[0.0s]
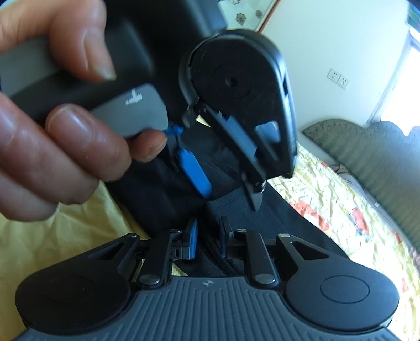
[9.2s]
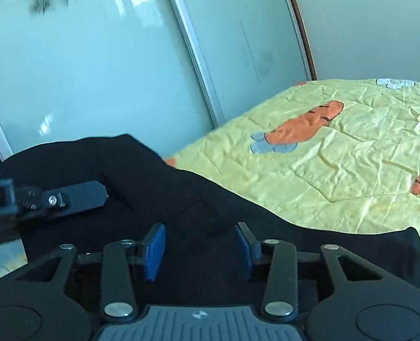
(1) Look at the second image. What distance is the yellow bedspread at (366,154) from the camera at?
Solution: The distance from the camera to the yellow bedspread at (366,154) is 32.5 cm.
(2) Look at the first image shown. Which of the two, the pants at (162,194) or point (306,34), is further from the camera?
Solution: Looking at the pants at (162,194) and point (306,34), the one further back is point (306,34).
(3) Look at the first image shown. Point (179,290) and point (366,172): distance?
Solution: As the crow flies, point (179,290) to point (366,172) is 157.0 cm.
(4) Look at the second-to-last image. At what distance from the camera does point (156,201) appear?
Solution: Point (156,201) sits 16.1 cm from the camera.
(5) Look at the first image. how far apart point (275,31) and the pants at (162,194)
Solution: The estimated distance from the pants at (162,194) to point (275,31) is 173.7 cm.
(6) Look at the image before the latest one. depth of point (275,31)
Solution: Point (275,31) has a depth from the camera of 124.4 cm.
